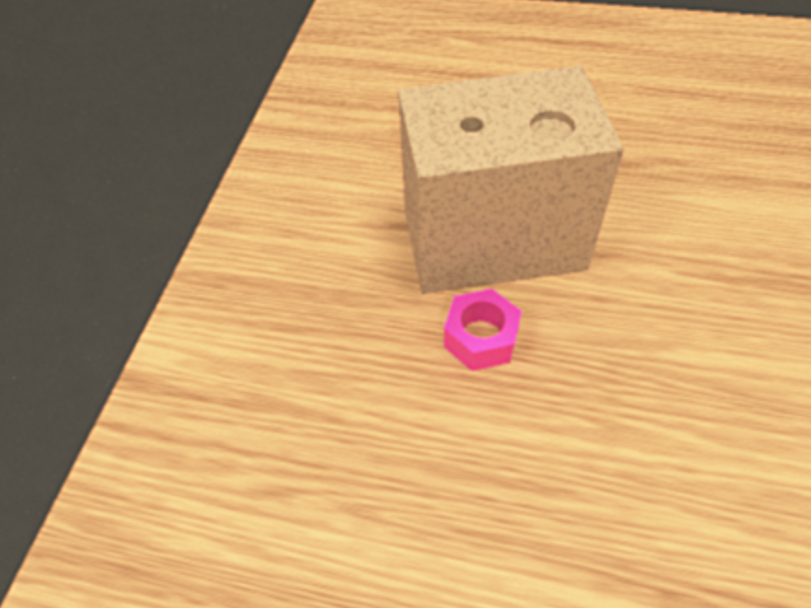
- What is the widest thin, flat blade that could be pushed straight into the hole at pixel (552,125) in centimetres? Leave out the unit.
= 1.9
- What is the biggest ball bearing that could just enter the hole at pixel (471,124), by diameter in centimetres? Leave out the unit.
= 1.1
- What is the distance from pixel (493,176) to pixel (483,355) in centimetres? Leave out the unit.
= 7.8
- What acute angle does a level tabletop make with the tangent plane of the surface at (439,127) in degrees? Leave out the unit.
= 0
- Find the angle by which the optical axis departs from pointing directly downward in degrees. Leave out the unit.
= 36
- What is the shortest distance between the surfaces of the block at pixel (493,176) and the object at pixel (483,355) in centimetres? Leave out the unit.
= 1.5
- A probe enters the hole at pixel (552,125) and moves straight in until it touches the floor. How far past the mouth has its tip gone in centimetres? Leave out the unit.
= 0.5
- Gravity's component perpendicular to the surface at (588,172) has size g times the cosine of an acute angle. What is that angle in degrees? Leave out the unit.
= 90
